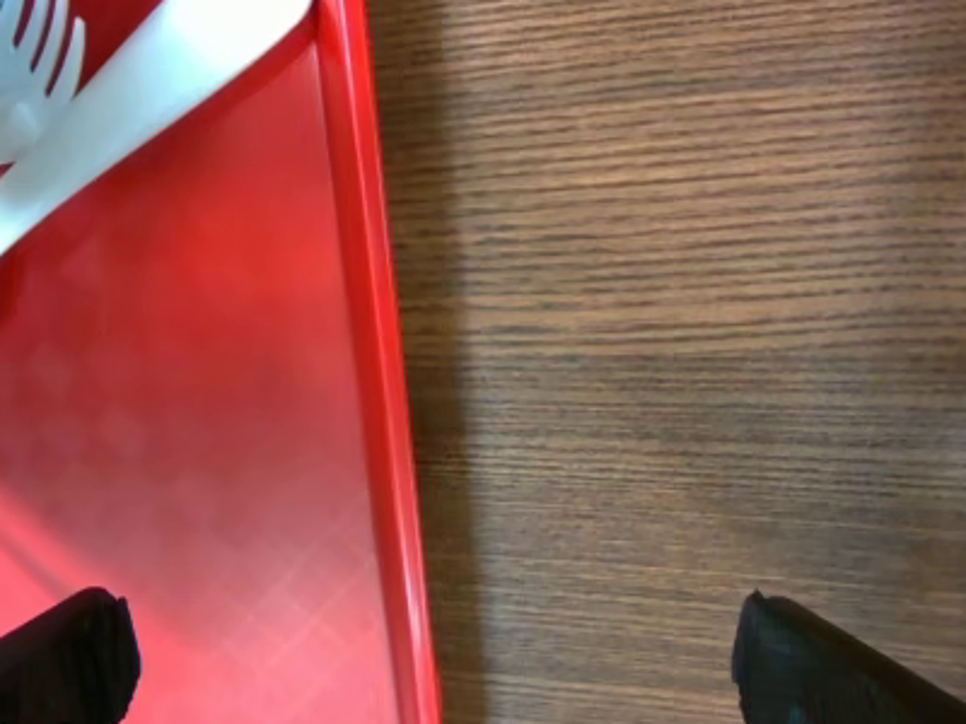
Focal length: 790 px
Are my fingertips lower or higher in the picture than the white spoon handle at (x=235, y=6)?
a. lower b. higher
a. lower
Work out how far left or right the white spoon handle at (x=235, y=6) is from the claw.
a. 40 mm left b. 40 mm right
a. 40 mm left
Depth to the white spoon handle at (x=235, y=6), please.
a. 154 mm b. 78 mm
a. 154 mm
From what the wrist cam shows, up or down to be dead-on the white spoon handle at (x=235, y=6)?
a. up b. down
a. up
